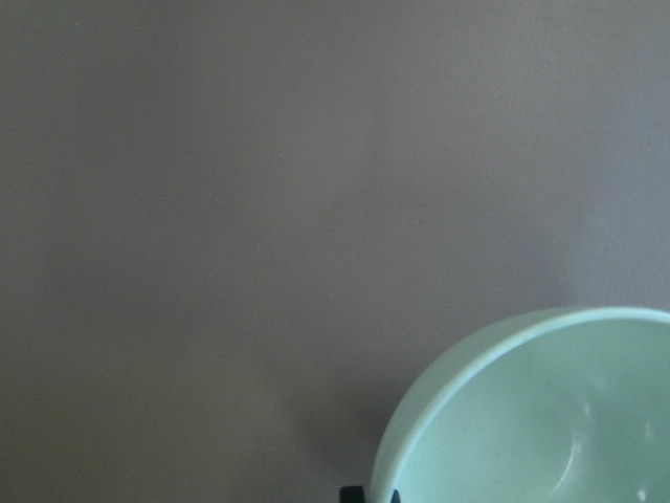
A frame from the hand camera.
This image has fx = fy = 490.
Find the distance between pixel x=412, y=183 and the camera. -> 22.5 cm
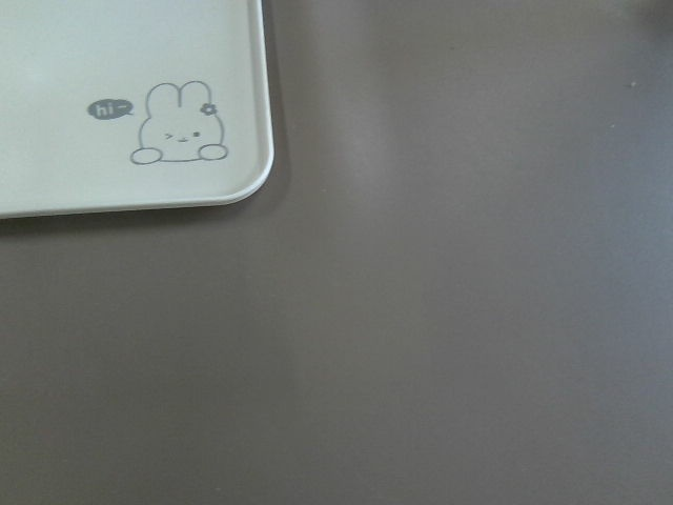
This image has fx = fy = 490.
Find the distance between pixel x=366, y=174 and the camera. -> 31.6 cm
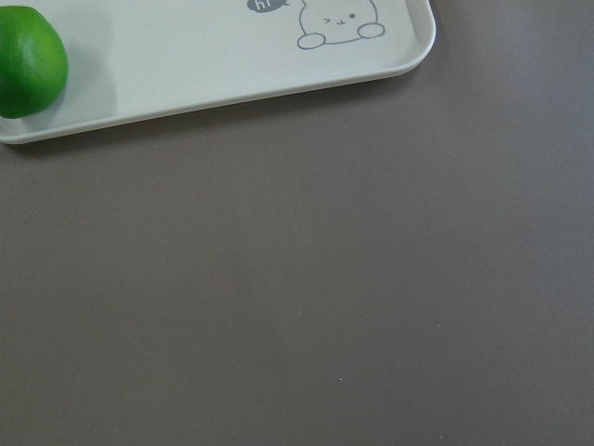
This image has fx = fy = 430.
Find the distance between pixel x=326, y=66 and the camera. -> 28.7 cm
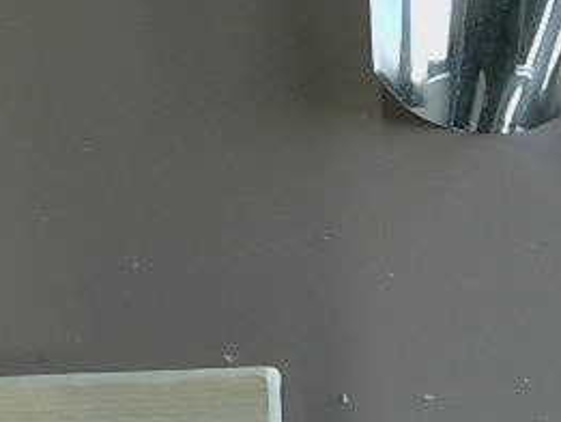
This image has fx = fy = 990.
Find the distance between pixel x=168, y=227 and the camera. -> 36.2 cm
